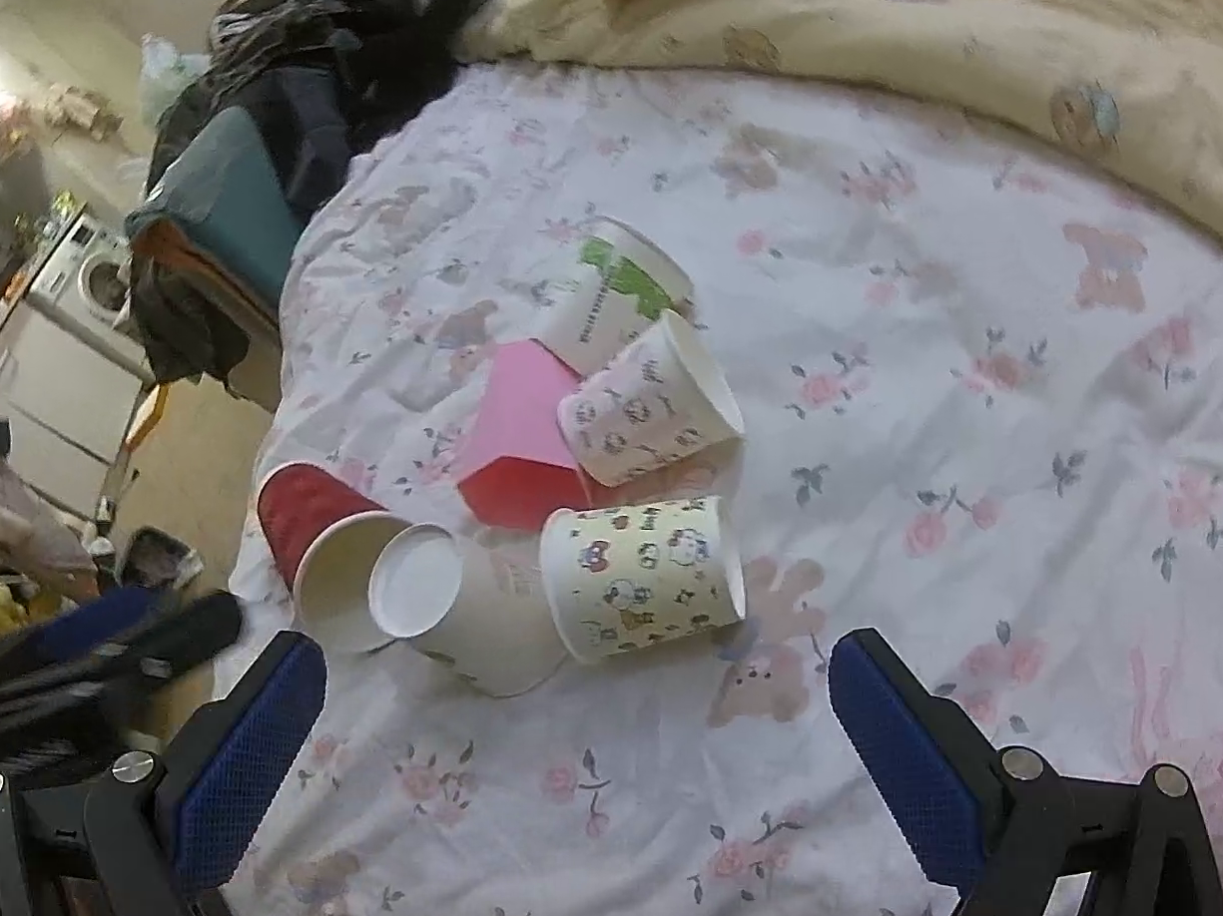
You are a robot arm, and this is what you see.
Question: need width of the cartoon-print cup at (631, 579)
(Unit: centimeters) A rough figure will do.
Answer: 8 centimeters.

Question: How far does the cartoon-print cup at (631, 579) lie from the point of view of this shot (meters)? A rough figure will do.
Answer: 0.23 meters.

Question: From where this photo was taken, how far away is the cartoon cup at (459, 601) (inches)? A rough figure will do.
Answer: 9 inches.

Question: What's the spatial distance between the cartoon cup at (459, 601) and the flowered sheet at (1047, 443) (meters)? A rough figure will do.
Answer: 0.26 meters.

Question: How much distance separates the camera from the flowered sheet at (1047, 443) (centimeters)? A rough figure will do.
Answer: 21 centimeters.

